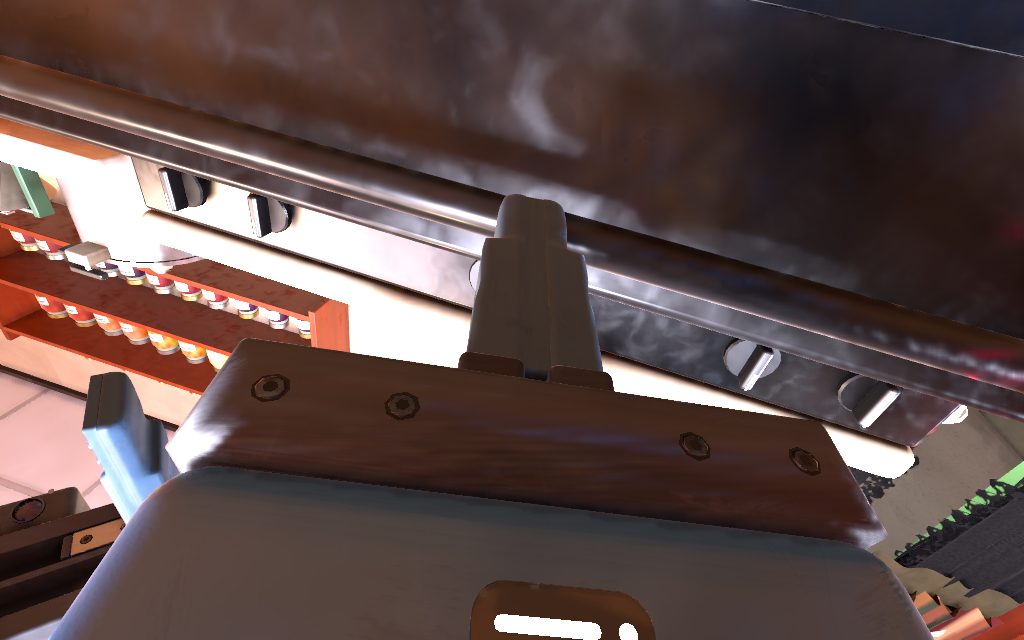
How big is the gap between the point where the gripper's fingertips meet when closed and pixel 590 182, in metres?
0.08

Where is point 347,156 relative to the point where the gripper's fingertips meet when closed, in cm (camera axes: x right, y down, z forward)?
(-7.2, -3.8, 3.0)

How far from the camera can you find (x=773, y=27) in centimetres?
18.2

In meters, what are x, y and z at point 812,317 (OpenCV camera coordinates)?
(0.108, -0.001, 0.159)

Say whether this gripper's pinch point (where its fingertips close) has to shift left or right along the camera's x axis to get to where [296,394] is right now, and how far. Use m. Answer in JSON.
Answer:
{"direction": "left", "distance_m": 0.034}

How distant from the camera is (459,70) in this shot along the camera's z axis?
8.33 inches

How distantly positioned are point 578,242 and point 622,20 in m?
0.11

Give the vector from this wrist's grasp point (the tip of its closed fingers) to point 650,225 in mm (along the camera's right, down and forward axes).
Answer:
(62, -17, 64)

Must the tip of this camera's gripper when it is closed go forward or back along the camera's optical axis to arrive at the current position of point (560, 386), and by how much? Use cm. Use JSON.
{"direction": "back", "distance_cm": 8.1}

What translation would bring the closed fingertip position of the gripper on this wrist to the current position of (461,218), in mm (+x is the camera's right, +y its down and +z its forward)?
(-25, -11, 24)

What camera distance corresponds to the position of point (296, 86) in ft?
0.76

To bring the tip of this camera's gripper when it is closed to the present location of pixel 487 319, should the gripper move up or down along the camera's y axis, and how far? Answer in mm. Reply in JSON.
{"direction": "down", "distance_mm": 29}

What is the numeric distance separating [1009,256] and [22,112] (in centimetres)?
52.6

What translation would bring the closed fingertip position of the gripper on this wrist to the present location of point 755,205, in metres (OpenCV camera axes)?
(0.107, -0.023, 0.052)

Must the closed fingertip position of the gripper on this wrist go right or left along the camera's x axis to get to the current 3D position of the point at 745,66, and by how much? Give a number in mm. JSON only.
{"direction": "right", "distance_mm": 94}

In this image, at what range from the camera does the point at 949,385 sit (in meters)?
0.21

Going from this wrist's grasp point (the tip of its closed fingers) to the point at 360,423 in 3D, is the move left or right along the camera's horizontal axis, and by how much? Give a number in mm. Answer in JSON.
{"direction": "left", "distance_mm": 25}

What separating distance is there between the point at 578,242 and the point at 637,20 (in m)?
0.11

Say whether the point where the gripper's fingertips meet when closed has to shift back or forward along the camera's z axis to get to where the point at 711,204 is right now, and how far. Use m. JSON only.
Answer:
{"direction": "forward", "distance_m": 0.055}

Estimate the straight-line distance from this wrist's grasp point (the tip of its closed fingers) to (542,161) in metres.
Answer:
0.08
